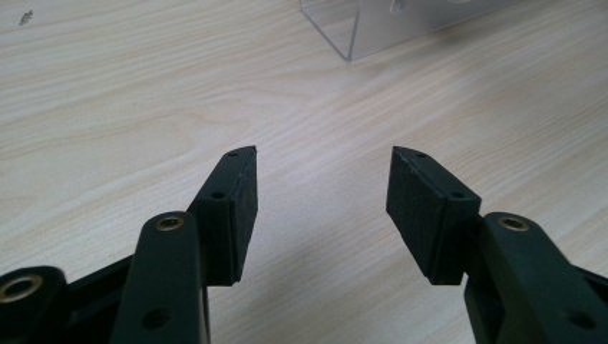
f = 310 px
**quick check: the point at (382, 37) or the point at (443, 182) closer to cam?**
point at (443, 182)

**quick check: the point at (244, 235) or the point at (76, 39) closer to cam?**
point at (244, 235)

**quick check: the point at (131, 234) or the point at (317, 70) closer to cam?**
point at (131, 234)

